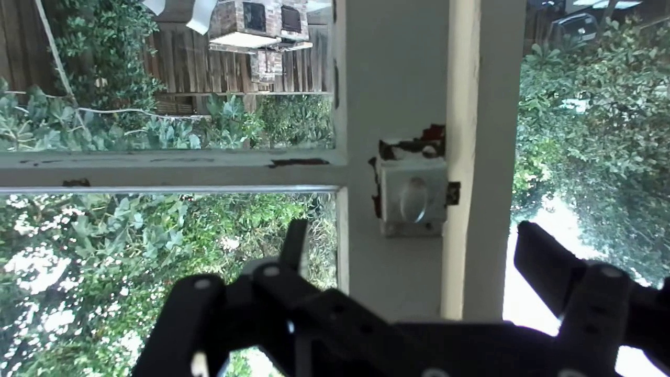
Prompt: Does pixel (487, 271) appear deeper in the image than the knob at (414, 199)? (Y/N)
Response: Y

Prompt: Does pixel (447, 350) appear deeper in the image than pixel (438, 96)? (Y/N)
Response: N

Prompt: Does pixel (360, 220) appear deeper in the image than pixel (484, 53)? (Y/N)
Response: N

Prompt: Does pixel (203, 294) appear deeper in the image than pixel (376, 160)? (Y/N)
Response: N

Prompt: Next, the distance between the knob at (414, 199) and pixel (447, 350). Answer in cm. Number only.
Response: 8.1

